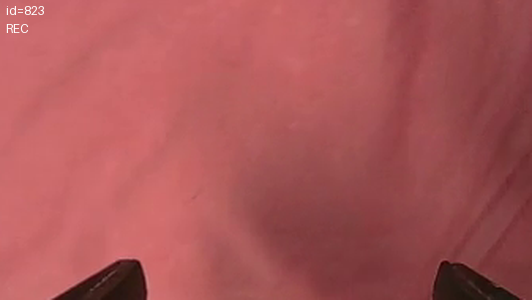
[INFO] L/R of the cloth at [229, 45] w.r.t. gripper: left
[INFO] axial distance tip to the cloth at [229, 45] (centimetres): 6
